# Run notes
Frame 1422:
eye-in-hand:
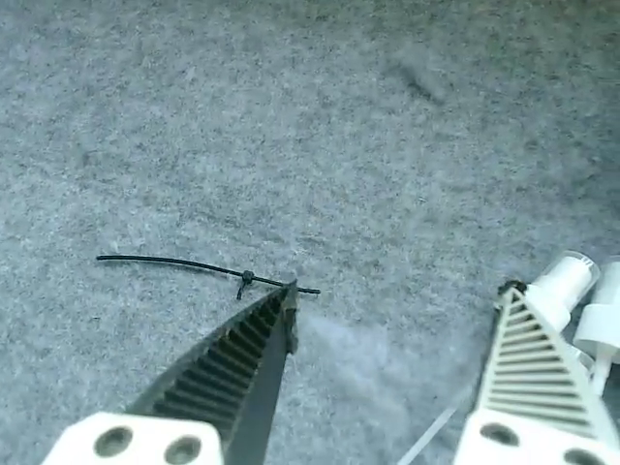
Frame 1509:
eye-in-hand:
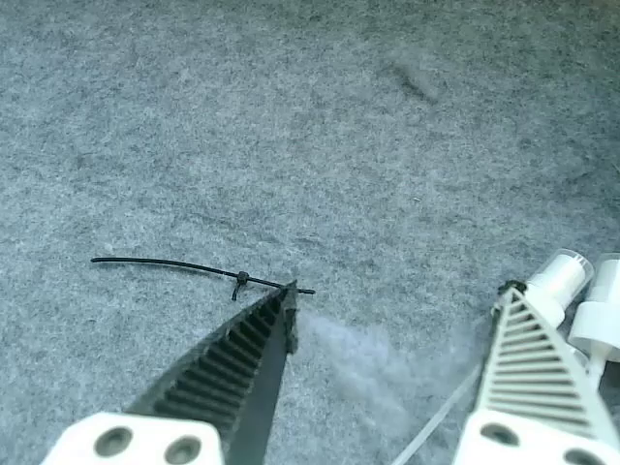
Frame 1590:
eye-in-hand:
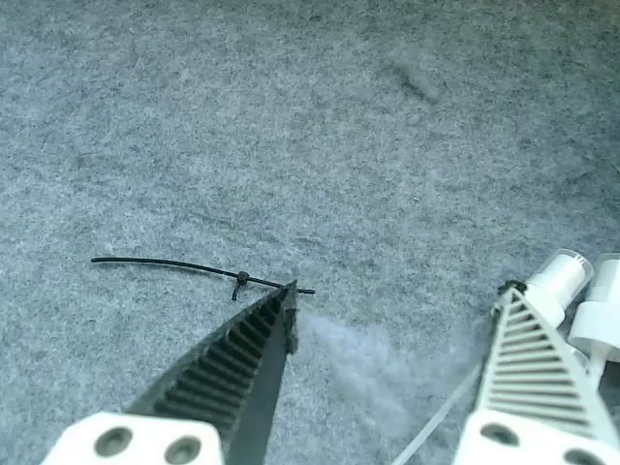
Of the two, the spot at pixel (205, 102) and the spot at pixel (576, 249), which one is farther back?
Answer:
spot at pixel (205, 102)
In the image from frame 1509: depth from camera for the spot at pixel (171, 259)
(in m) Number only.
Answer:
0.213
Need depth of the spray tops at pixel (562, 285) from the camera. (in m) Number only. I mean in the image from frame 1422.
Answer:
0.180
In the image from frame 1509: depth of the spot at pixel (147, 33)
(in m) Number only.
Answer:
0.263
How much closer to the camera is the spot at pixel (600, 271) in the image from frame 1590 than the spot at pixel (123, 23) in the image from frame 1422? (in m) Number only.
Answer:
0.081
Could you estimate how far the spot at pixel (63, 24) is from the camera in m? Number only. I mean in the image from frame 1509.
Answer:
0.271
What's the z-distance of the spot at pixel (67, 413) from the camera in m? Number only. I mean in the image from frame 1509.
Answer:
0.192
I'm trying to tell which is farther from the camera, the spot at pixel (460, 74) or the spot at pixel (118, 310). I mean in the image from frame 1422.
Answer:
spot at pixel (460, 74)
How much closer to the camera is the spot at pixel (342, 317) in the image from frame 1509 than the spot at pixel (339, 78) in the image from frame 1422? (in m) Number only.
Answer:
0.045
